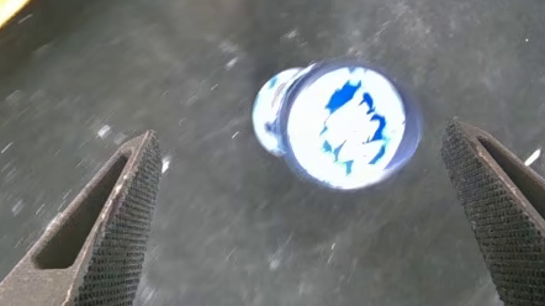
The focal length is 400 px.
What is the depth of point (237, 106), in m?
0.221
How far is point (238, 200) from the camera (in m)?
0.228
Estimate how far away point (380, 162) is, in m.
0.151
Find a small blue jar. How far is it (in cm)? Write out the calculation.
Pixel: (336, 119)
Edges: (293, 168), (384, 72)
Size in the image = sqrt((384 - 293)**2 + (168 - 72)**2) = 132 px
Real size ~ 4.9 cm
Distance from the camera = focal length * real size / size in the image = 400 * 4.9 / 132 = 14.8 cm
